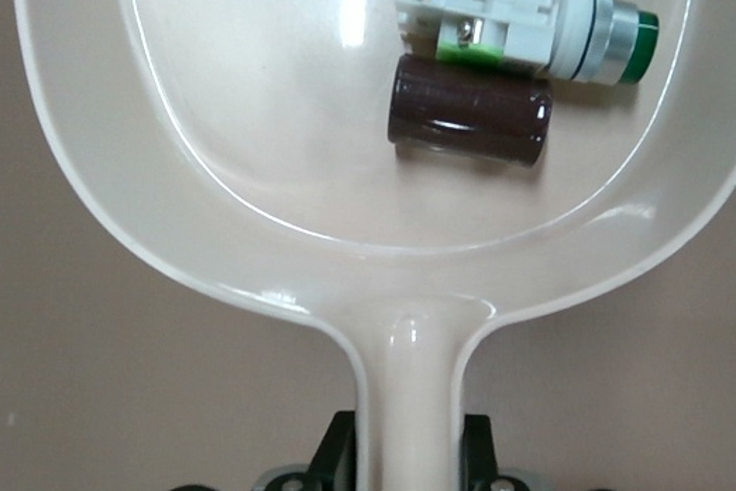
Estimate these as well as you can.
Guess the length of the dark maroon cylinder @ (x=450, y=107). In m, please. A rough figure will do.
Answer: roughly 0.05 m
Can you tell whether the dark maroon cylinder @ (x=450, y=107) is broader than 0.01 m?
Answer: yes
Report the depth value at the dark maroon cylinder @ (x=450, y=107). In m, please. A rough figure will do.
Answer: roughly 0.17 m
